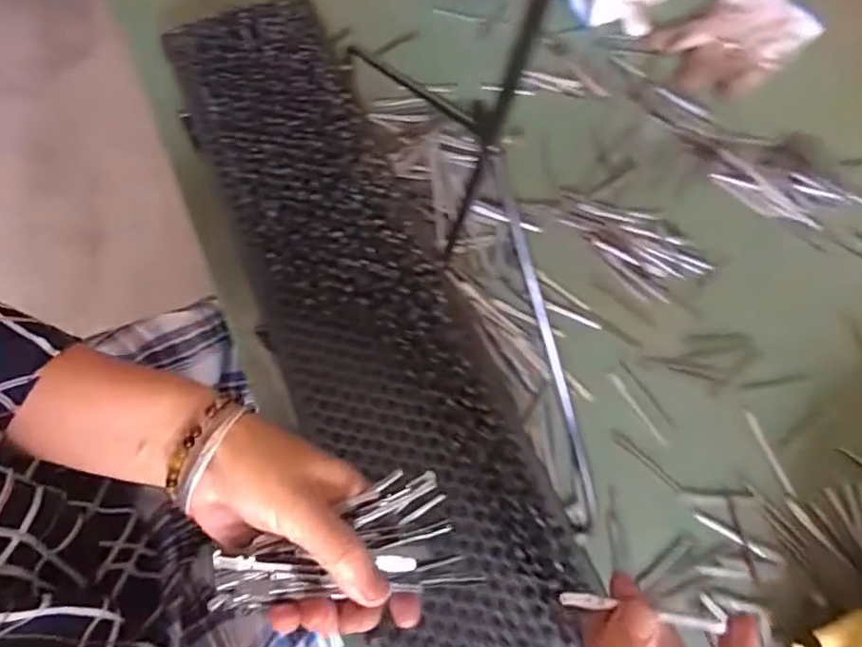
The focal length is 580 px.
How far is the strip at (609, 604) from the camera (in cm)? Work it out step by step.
Edge pixels: (559, 597), (724, 628)
True size: about 7.7 cm
Size in the image = sqrt((724 - 559)^2 + (628 - 597)^2) = 168 px
Distance from the camera = focal length * true size / size in the image = 580 * 7.7 / 168 = 26.6 cm
